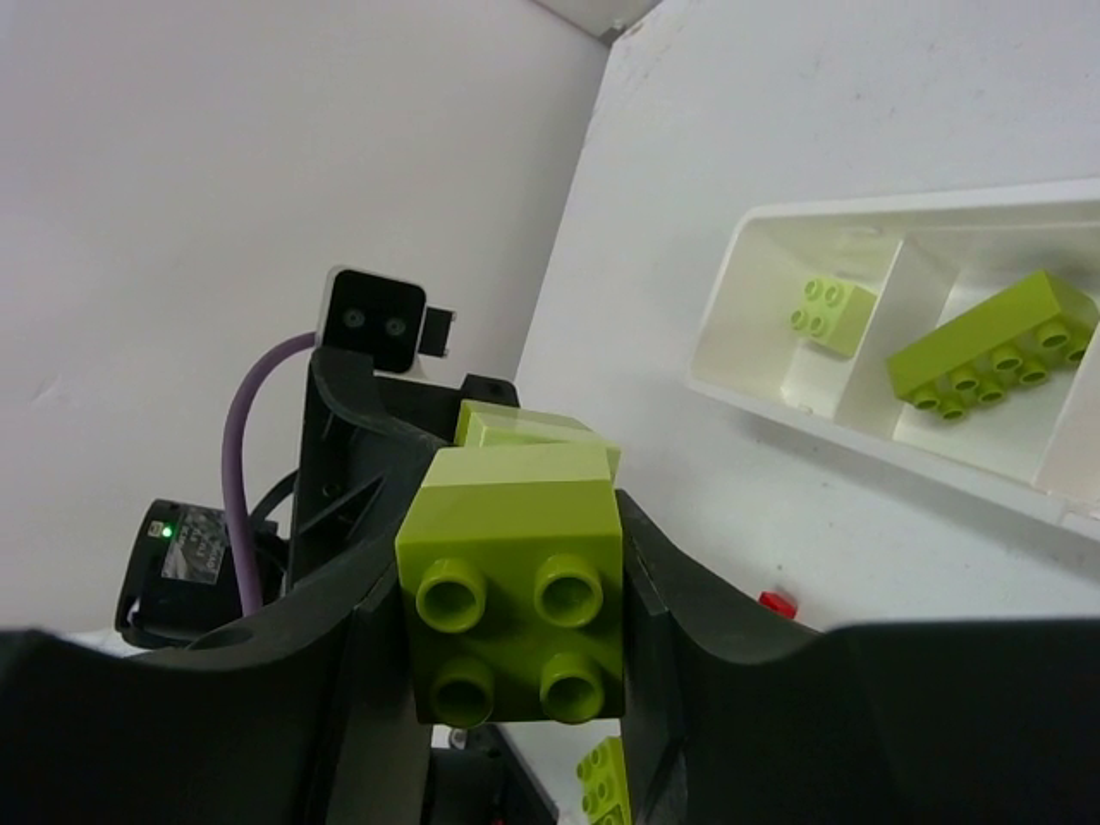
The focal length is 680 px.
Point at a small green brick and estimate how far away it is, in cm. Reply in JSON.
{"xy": [829, 310], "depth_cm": 32.7}
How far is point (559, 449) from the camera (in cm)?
13.2
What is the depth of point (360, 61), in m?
0.738
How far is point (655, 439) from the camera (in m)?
0.478
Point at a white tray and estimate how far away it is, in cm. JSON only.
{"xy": [731, 329], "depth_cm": 35.6}
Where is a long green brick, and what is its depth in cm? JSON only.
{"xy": [996, 344], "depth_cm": 23.4}
